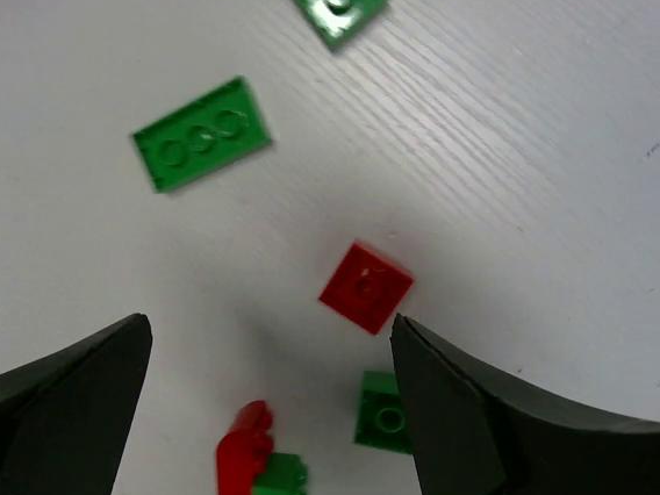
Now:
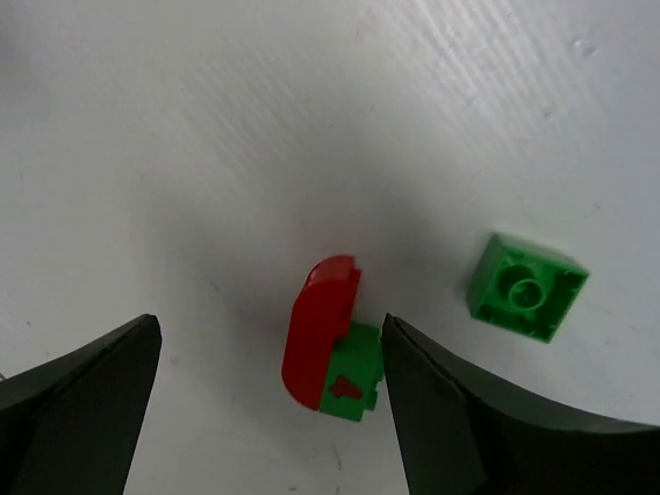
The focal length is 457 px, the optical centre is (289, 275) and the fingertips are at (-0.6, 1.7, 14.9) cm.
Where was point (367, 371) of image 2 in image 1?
out of view
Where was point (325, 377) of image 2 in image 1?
out of view
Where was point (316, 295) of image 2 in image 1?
[232, 443]
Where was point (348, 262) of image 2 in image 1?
[259, 406]
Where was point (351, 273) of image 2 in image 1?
[260, 418]
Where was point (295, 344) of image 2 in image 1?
[223, 484]
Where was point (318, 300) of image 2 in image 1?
[234, 446]
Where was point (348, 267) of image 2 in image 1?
[258, 413]
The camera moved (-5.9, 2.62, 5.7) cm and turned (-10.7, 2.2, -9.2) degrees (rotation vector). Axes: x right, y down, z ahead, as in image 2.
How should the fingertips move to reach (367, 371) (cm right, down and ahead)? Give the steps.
In image 1: out of view, so can't triangulate
Estimated depth ≈ 18.9 cm
Right of the camera = (x - centre x) * depth / focal length = (367 - 289) * 18.9 / 457 = 3.2 cm
Down from the camera = (y - centre y) * depth / focal length = (371 - 275) * 18.9 / 457 = 4.0 cm
Offset = (right, down, depth) - fingertips = (3.2, 4.0, 18.9) - (-0.6, 1.7, 14.9) = (3.8, 2.3, 4.0) cm
Between the fingers? no
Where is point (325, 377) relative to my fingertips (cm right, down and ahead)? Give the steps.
In image 1: out of view, so can't triangulate
Estimated depth ≈ 19.3 cm
Right of the camera = (x - centre x) * depth / focal length = (325 - 289) * 19.3 / 457 = 1.5 cm
Down from the camera = (y - centre y) * depth / focal length = (377 - 275) * 19.3 / 457 = 4.3 cm
Offset = (right, down, depth) - fingertips = (1.5, 4.3, 19.3) - (-0.6, 1.7, 14.9) = (2.1, 2.6, 4.4) cm
Between the fingers? no
